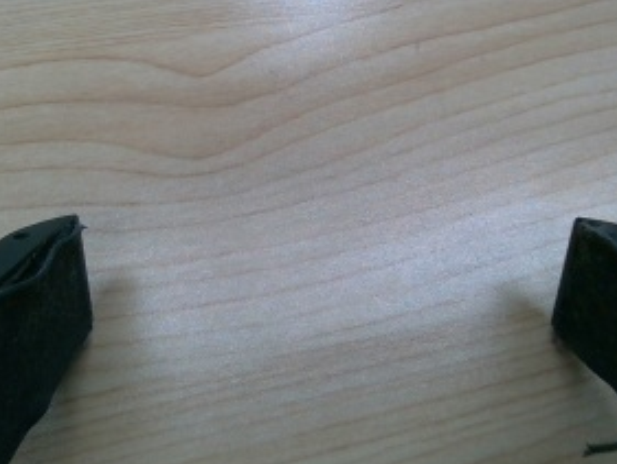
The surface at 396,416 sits 9 cm from the camera.
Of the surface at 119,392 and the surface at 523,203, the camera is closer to the surface at 119,392.
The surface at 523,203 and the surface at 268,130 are 6 cm apart.
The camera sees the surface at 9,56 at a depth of 12 cm.
